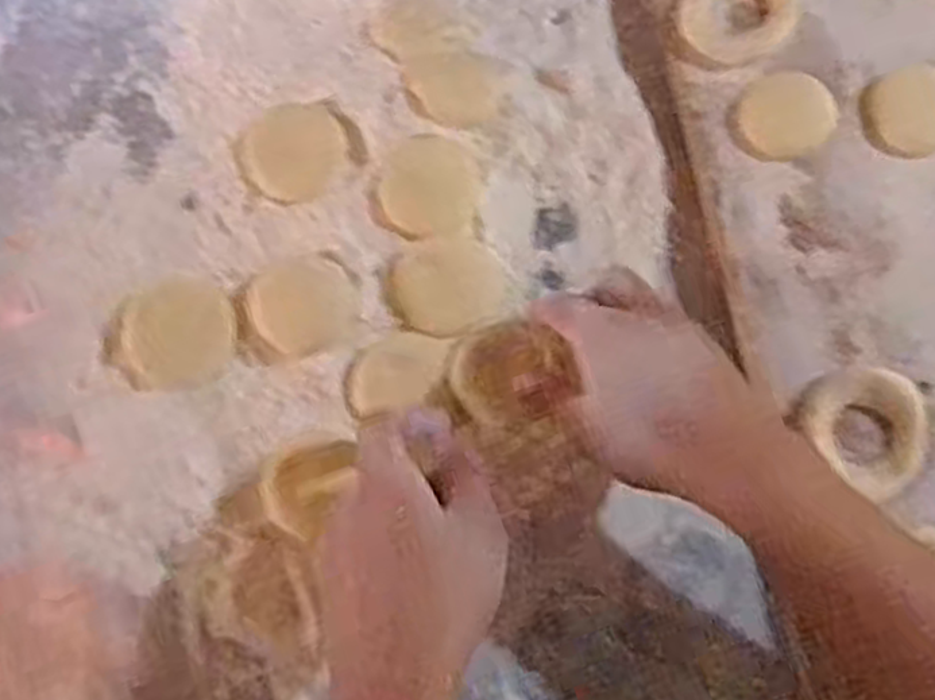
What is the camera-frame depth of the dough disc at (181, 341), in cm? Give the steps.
Opposite edges: (110, 333), (237, 333)
True size parallel to the image plane ≈ 6.8 cm
Apparent size = 237 - 110 = 127 px
Focal length ≈ 1040 px
Distance = focal length * true size / apparent size = 1040 * 6.8 / 127 = 55.7 cm
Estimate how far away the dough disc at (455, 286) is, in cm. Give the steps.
Opposite edges: (384, 286), (510, 286)
True size parallel to the image plane ≈ 6.8 cm
Apparent size = 510 - 384 = 126 px
Distance = focal length * true size / apparent size = 1040 * 6.8 / 126 = 56.1 cm
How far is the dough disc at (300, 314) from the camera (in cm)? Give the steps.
Opposite edges: (240, 306), (359, 306)
True size parallel to the image plane ≈ 6.2 cm
Apparent size = 359 - 240 = 119 px
Distance = focal length * true size / apparent size = 1040 * 6.2 / 119 = 54.2 cm
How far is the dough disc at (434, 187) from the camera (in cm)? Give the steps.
Opposite edges: (374, 187), (482, 187)
True size parallel to the image plane ≈ 5.9 cm
Apparent size = 482 - 374 = 108 px
Distance = focal length * true size / apparent size = 1040 * 5.9 / 108 = 56.8 cm
